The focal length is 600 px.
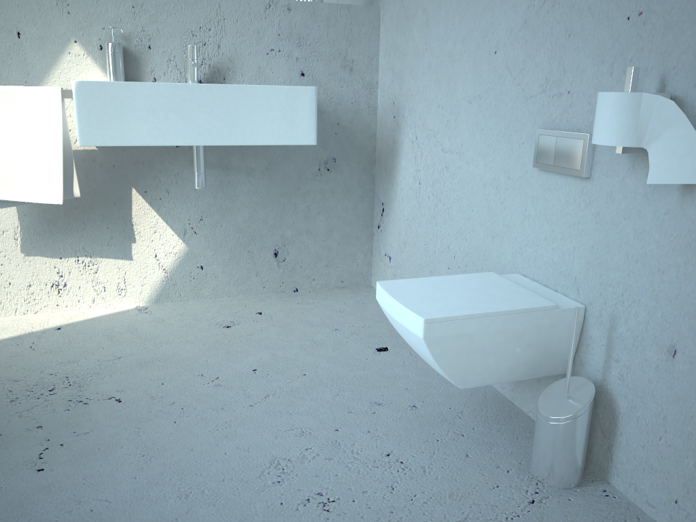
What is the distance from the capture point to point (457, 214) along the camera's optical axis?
6.64 ft

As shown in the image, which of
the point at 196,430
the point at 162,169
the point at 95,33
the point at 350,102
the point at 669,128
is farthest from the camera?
the point at 350,102

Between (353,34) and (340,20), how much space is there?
0.08m

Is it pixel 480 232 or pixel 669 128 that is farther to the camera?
pixel 480 232

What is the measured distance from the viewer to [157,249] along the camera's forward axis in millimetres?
2485

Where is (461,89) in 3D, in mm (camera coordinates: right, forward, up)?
(367, 1943, 553)

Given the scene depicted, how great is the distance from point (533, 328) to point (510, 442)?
13.8 inches

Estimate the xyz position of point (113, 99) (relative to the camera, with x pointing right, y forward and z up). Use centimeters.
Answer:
(-75, 193, 52)

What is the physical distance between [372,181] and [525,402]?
131 centimetres

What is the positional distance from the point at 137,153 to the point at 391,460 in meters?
1.57

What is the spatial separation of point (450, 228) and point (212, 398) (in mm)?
962

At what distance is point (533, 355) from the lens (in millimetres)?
1456

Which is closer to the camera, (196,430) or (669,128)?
(669,128)

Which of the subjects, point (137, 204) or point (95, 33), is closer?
point (95, 33)

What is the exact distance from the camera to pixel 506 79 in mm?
1708

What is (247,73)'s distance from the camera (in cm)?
242

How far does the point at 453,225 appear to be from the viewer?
80.9 inches

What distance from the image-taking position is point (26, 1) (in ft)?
6.95

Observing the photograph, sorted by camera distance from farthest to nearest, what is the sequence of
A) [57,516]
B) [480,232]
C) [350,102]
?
[350,102]
[480,232]
[57,516]

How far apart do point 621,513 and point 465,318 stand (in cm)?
54

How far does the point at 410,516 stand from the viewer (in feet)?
4.23

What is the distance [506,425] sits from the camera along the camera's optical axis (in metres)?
1.66

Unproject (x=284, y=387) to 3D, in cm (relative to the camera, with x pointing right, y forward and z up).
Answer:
(-19, 184, -39)
